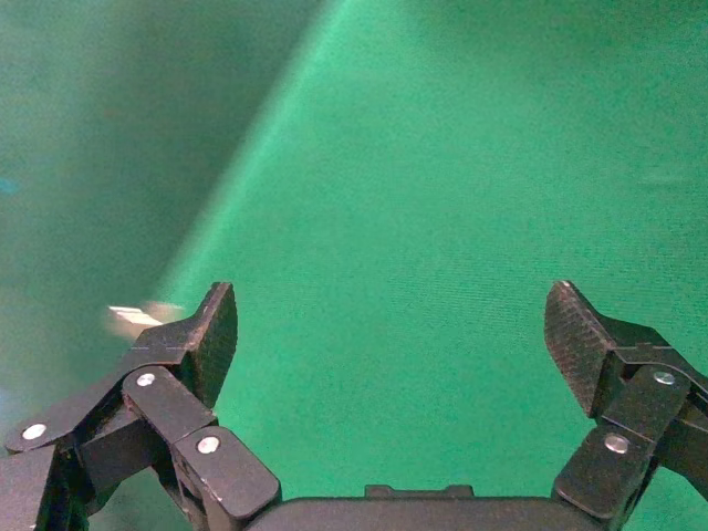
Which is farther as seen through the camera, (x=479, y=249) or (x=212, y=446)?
(x=479, y=249)

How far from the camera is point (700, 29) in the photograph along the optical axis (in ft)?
0.546

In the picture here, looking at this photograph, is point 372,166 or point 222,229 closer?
point 372,166

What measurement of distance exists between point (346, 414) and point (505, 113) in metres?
0.179

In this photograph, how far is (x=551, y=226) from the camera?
0.203m

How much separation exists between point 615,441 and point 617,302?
0.411 ft

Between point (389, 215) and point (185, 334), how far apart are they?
5.67 inches

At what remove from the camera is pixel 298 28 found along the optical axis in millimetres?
268

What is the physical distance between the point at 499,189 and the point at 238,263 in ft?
0.569

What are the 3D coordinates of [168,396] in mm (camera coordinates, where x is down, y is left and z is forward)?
(27, 38, 99)

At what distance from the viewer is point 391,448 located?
260 mm

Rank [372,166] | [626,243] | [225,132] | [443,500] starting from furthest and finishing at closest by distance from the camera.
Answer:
[225,132] > [372,166] > [626,243] > [443,500]

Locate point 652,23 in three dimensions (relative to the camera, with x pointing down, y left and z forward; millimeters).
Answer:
(-89, -110, 174)

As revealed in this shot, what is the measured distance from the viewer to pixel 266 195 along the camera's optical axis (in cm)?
29.4

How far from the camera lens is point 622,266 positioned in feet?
0.622

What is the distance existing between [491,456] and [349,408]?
83 millimetres

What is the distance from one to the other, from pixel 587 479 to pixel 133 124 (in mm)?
385

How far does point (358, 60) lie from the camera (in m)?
0.248

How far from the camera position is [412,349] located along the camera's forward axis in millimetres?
248

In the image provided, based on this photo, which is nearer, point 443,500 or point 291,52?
point 443,500

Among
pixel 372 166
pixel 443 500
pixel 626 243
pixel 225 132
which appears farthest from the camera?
pixel 225 132

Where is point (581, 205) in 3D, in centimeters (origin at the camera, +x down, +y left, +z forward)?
(-2.5, -9.3, 19.6)

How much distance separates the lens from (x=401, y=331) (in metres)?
0.250
